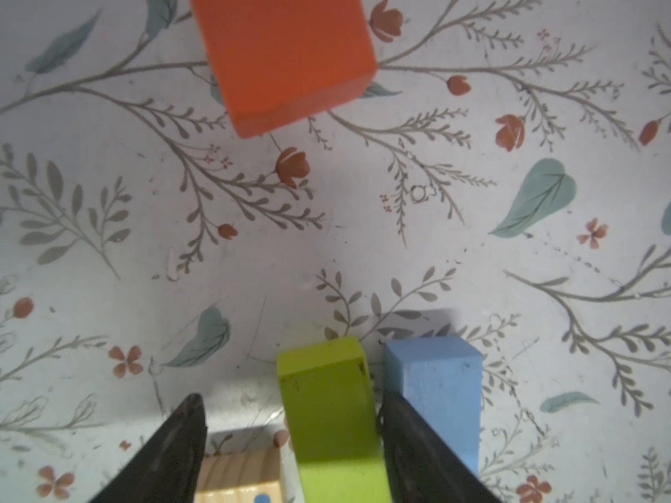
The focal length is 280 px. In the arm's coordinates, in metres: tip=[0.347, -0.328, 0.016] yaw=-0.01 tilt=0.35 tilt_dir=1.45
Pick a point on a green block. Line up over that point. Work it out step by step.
Green block: pixel (324, 381)
Spot straight below the gripper: (295, 412)
Gap right in the image: about 0.010 m
Gap up in the image: about 0.010 m
Image right, in the arm's axes = (cos(yaw), sin(yaw)) = (cos(-0.01), sin(-0.01)) = (1.000, -0.010)
Image up, in the arm's axes = (-sin(yaw), cos(yaw)) = (0.010, 1.000)
Move = gap right * image right + gap up * image up = 0.010 * (1.000, -0.010) + 0.010 * (0.010, 1.000) = (0.010, 0.010) m
Target = tip + move = (0.347, -0.328) + (0.010, 0.010) = (0.357, -0.318) m
Distance to move = sqrt(0.010^2 + 0.010^2) = 0.014 m
Lined up before moving (within 0.02 m)? 0.014 < 0.02, so yes
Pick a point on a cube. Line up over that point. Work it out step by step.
Cube: pixel (433, 367)
Spot straight below the gripper: (295, 412)
Gap right in the image: about 0.046 m
Gap up in the image: about 0.013 m
Image right, in the arm's axes = (cos(yaw), sin(yaw)) = (cos(-0.01), sin(-0.01)) = (1.000, -0.010)
Image up, in the arm's axes = (-sin(yaw), cos(yaw)) = (0.010, 1.000)
Move = gap right * image right + gap up * image up = 0.046 * (1.000, -0.010) + 0.013 * (0.010, 1.000) = (0.046, 0.013) m
Target = tip + move = (0.347, -0.328) + (0.046, 0.013) = (0.393, -0.315) m
Distance to move = sqrt(0.046^2 + 0.013^2) = 0.048 m
Lined up before moving (within 0.02 m)? 0.048 >= 0.02, so no
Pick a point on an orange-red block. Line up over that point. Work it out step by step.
Orange-red block: pixel (291, 51)
Spot straight below the gripper: (295, 412)
Gap right in the image: about -0.002 m
Gap up in the image: about 0.089 m
Image right, in the arm's axes = (cos(yaw), sin(yaw)) = (cos(-0.01), sin(-0.01)) = (1.000, -0.010)
Image up, in the arm's axes = (-sin(yaw), cos(yaw)) = (0.010, 1.000)
Move = gap right * image right + gap up * image up = -0.002 * (1.000, -0.010) + 0.089 * (0.010, 1.000) = (-0.001, 0.089) m
Target = tip + move = (0.347, -0.328) + (-0.001, 0.089) = (0.346, -0.239) m
Distance to move = sqrt((-0.001)^2 + 0.089^2) = 0.089 m
Lined up before moving (within 0.02 m)? 0.089 >= 0.02, so no
